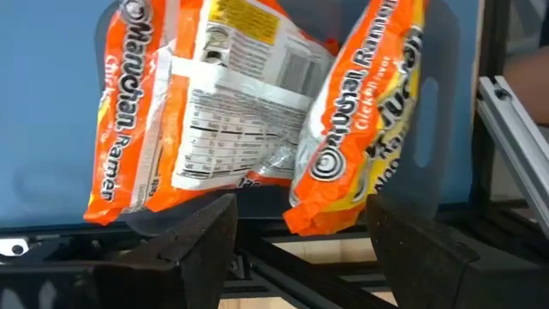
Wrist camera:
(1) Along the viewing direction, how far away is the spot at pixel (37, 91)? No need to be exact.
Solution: 226 millimeters
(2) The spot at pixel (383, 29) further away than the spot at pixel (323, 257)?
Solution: no
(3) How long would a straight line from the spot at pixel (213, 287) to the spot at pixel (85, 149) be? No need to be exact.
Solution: 219 millimeters
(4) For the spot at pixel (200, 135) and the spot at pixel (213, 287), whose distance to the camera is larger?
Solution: the spot at pixel (200, 135)
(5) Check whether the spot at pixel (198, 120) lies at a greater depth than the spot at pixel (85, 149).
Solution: no
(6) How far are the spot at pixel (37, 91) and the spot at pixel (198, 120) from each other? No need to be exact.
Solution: 193 millimeters
